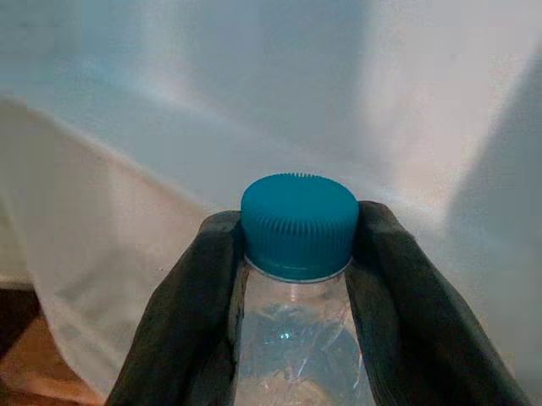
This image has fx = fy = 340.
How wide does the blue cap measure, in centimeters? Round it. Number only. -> 3
